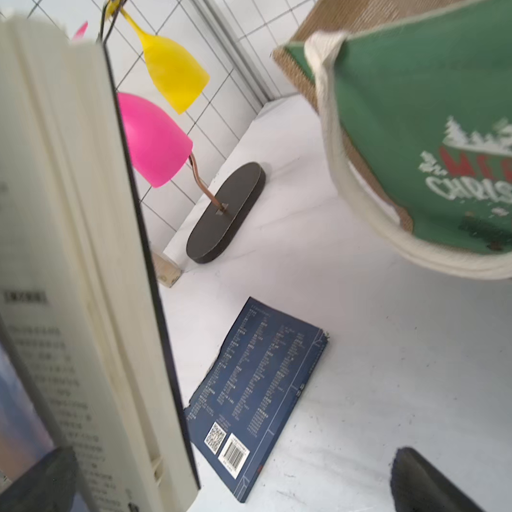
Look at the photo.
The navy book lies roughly 289 mm from the fingertips.
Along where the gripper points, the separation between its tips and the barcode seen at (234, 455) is 171 mm.
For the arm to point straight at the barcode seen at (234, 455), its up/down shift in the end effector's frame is 226 mm down.
